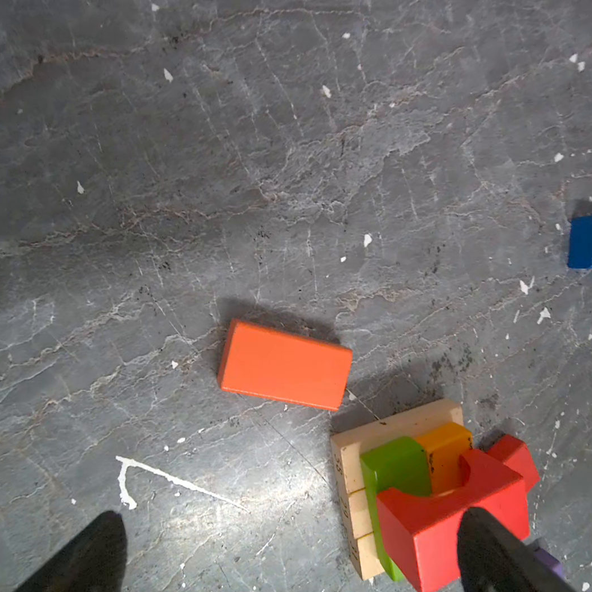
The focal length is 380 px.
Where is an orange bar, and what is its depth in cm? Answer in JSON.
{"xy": [281, 367], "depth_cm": 17.4}
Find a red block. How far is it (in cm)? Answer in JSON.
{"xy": [420, 521], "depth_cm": 15.9}
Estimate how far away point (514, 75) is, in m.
0.213
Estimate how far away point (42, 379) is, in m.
0.159
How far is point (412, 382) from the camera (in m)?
0.215
